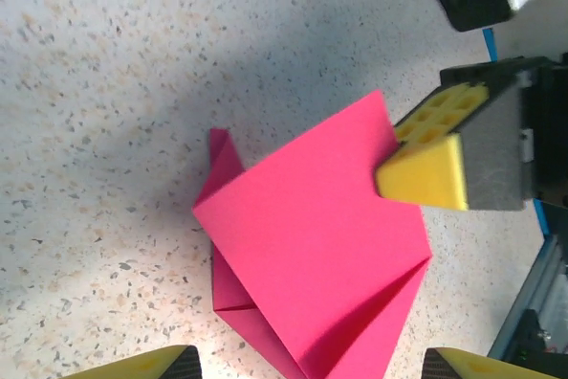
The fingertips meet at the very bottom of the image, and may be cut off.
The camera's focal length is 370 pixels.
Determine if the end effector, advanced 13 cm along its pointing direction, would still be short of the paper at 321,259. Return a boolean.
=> false
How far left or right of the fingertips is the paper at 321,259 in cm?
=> right by 0.4 cm
